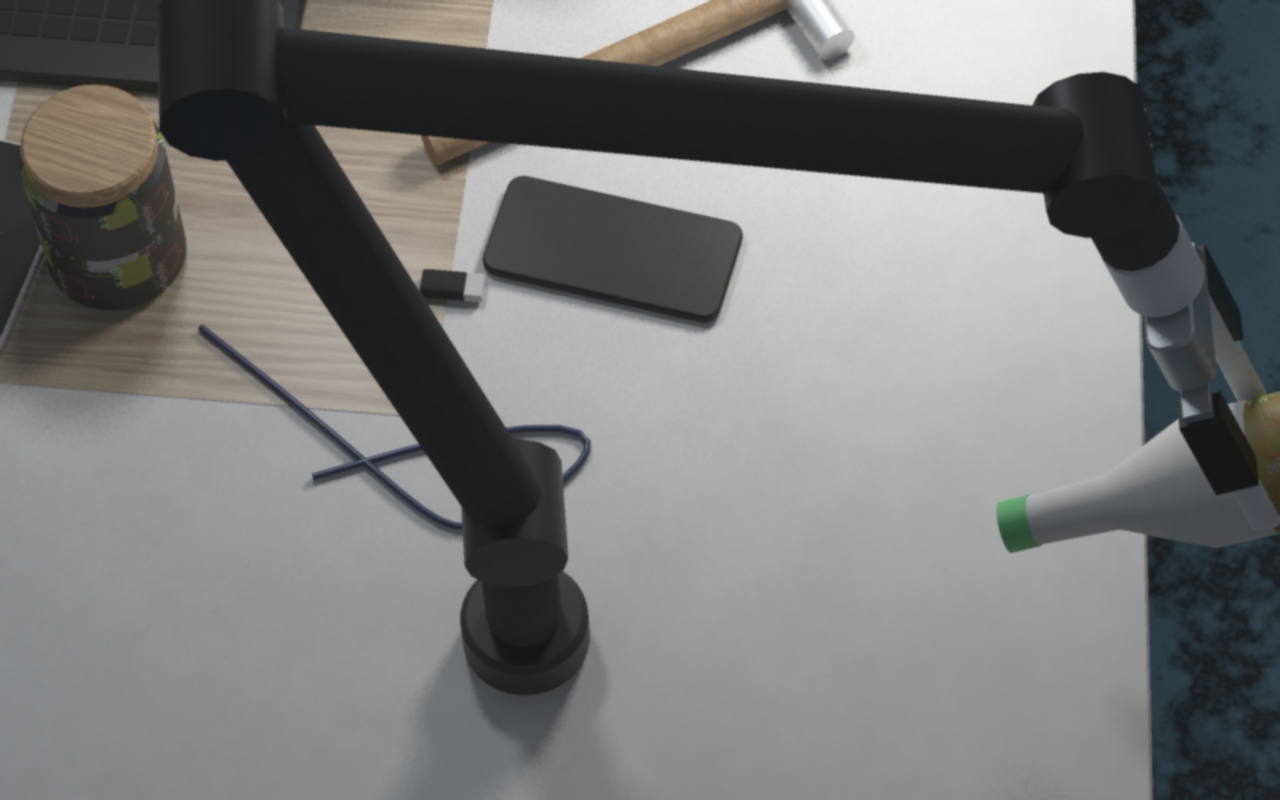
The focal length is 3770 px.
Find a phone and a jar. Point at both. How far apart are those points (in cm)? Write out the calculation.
Phone: at (613, 248), depth ≈ 232.9 cm
Jar: at (102, 197), depth ≈ 221.6 cm
Gap in the image plane ≈ 30.0 cm
Depth gap = 232.9 - 221.6 = 11.3 cm
Total distance = sqrt(gap in the image plane^2 + depth gap^2) = sqrt(30.0^2 + 11.3^2) = 32.1 cm
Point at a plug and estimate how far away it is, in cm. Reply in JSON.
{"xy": [452, 285], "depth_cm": 231.5}
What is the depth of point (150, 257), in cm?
228.4
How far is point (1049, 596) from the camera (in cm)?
221.1
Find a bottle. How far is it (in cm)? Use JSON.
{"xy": [1153, 493], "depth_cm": 207.5}
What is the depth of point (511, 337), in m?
2.308
